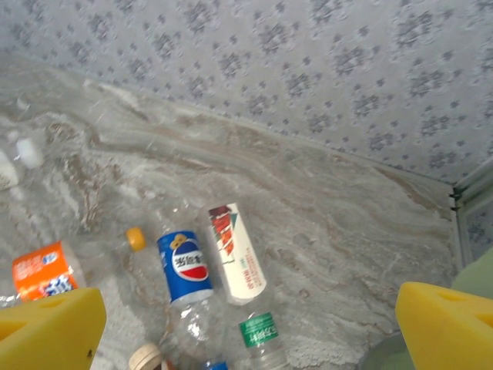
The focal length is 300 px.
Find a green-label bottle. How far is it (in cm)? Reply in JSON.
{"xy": [259, 333], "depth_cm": 33.3}
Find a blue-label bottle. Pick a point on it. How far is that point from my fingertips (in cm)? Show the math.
Where the fingertips would meet: pixel (250, 299), depth ≈ 9.3 cm
Blue-label bottle: pixel (185, 265), depth ≈ 34.7 cm
Forward = object depth - fingertip depth = 34.7 - 9.3 = 25.4 cm
Right of the fingertips ≈ -7.3 cm
Down from the fingertips ≈ 5.7 cm
Straight-line distance = √(forward² + right² + down²) = √(25.4² + (-7.3)² + 5.7²) = 27.0 cm
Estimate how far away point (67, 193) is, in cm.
44.0
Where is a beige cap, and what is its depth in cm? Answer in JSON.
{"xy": [144, 357], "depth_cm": 31.8}
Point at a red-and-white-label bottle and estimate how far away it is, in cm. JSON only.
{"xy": [236, 250], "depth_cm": 36.1}
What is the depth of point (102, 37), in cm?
51.4
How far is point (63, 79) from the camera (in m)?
0.56
